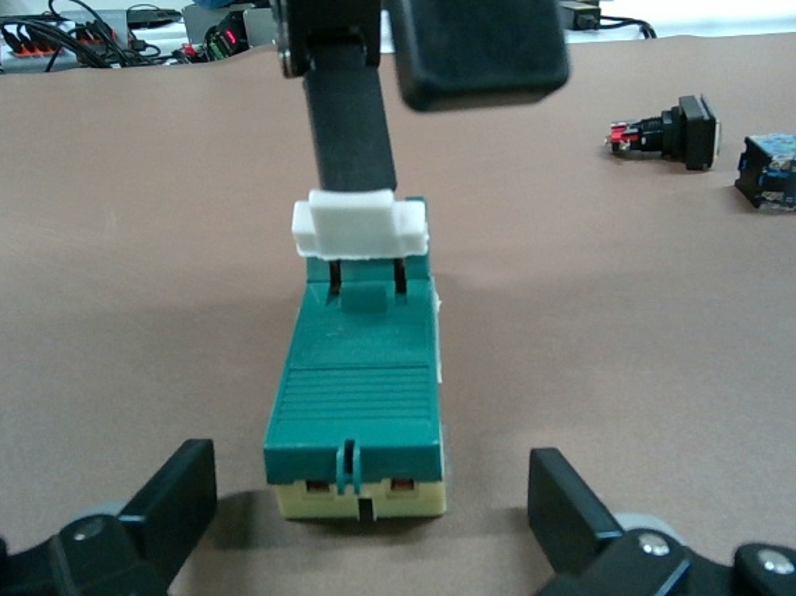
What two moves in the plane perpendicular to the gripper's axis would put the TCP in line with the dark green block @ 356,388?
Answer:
left 0.3 centimetres, then up 3.3 centimetres
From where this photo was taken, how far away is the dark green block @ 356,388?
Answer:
14.1 centimetres
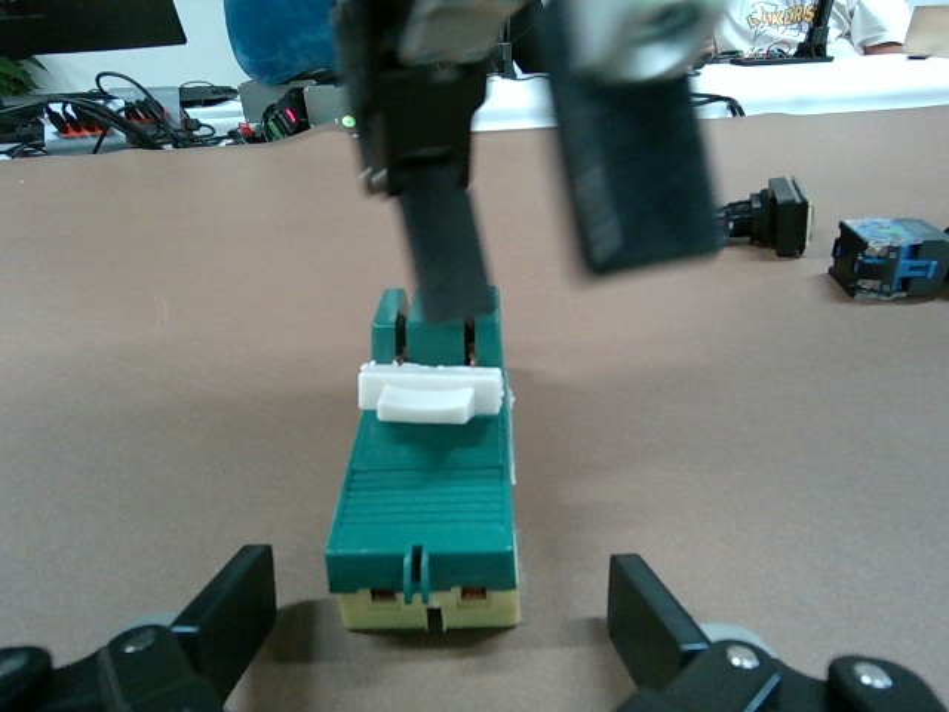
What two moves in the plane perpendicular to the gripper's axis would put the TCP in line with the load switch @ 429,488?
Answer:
left 0.2 centimetres, then up 3.3 centimetres
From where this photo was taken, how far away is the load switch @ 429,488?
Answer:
14.1 centimetres
